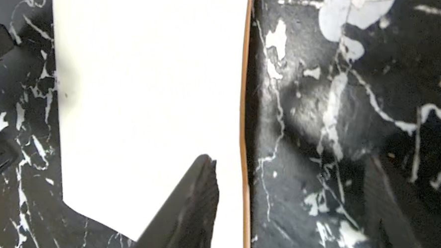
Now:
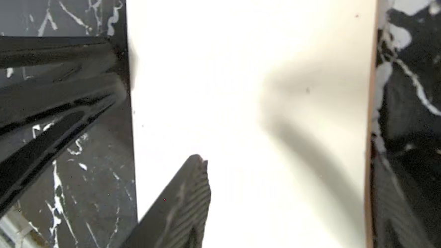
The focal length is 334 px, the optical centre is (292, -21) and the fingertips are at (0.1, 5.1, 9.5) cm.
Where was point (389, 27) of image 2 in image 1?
[344, 39]
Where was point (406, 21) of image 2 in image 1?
[359, 34]
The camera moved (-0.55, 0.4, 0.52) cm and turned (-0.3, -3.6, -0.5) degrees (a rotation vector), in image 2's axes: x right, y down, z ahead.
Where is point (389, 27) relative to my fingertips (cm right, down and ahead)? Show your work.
In image 1: (344, 39)
Lens distortion: small
Corrected for the turn = (344, 39) rotated by (0.3, 3.6, 0.5) degrees = (365, 38)
Parallax in x = 365 - 389 = -24 px
Pixels from centre = 365 - 292 = 73 px
Depth = (focal length * move right - pixels from centre * move ahead) / parallax = (334 * (-0.55) - 73 * 0.52) / (-24) = (-183.7 - 37.96) / (-24) = -221.66 / (-24) = 9.2 cm
Right of the camera = (x - centre x) * depth / focal length = (389 - 292) * 9.2 / 334 = 2.7 cm
Down from the camera = (y - centre y) * depth / focal length = (27 - (-21)) * 9.2 / 334 = 1.3 cm
From the fingertips = (right, down, depth) - fingertips = (2.7, 1.3, 9.2) - (0.1, 5.1, 9.5) = (2.6, -3.8, -0.3) cm
Between the fingers? no
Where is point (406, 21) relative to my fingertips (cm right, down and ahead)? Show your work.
In image 1: (359, 34)
Lens distortion: small
Corrected for the turn = (359, 34) rotated by (0.3, 3.6, 0.5) degrees = (381, 34)
Parallax in x = 381 - 406 = -25 px
Pixels from centre = 381 - 292 = 89 px
Depth = (focal length * move right - pixels from centre * move ahead) / parallax = (334 * (-0.55) - 89 * 0.52) / (-25) = (-183.7 - 46.28) / (-25) = -229.98 / (-25) = 9.2 cm
Right of the camera = (x - centre x) * depth / focal length = (406 - 292) * 9.2 / 334 = 3.1 cm
Down from the camera = (y - centre y) * depth / focal length = (21 - (-21)) * 9.2 / 334 = 1.2 cm
From the fingertips = (right, down, depth) - fingertips = (3.1, 1.2, 9.2) - (0.1, 5.1, 9.5) = (3.0, -3.9, -0.3) cm
Between the fingers? no
